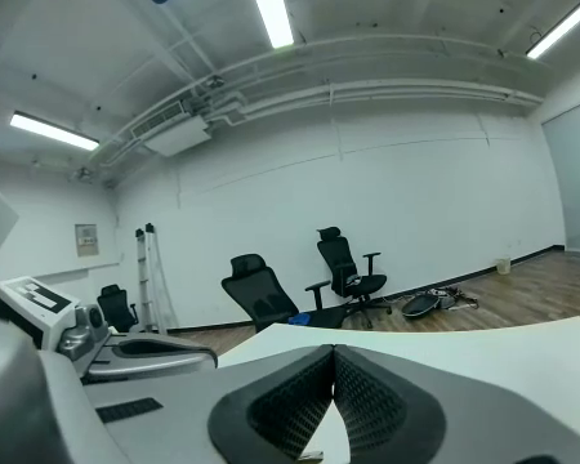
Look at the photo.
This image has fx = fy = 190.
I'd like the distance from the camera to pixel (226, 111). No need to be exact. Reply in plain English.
2.2 m or so.
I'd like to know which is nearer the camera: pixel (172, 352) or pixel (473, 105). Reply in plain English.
It looks like pixel (172, 352) is nearer.
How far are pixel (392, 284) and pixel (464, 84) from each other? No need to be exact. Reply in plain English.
It comes to 3.0 m.
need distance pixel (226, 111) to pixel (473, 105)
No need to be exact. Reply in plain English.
Estimated: 3.7 m.
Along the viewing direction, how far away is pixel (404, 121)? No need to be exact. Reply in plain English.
Approximately 2.3 m.
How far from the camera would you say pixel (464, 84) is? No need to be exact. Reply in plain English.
Roughly 1.6 m.
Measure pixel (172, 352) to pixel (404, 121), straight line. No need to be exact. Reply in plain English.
It's about 3.2 m.
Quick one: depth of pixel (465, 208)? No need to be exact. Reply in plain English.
2.0 m from the camera.
